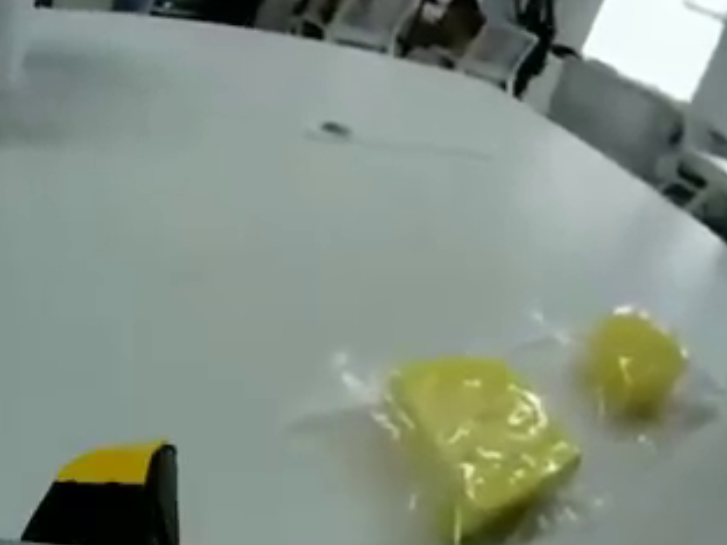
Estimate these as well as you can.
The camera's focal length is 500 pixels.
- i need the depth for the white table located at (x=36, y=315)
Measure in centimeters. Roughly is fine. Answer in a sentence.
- Relative to the camera, the white table located at (x=36, y=315) sits at a depth of 24 cm.
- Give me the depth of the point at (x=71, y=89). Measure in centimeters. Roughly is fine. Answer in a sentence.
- From where the picture was taken, the point at (x=71, y=89) is about 48 cm away.
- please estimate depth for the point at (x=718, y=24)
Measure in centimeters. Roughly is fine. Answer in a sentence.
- The distance between the lens and the point at (x=718, y=24) is 351 cm.
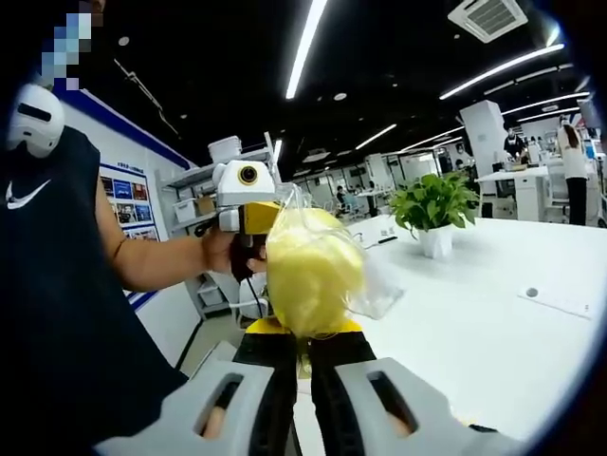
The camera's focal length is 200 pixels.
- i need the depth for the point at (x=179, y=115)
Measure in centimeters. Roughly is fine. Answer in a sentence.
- Relative to the camera, the point at (x=179, y=115) sits at a depth of 216 cm.
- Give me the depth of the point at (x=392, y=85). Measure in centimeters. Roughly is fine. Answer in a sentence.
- From where the picture was taken, the point at (x=392, y=85) is about 265 cm away.
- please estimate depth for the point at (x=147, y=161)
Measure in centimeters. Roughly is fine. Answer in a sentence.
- The distance between the lens and the point at (x=147, y=161) is 176 cm.
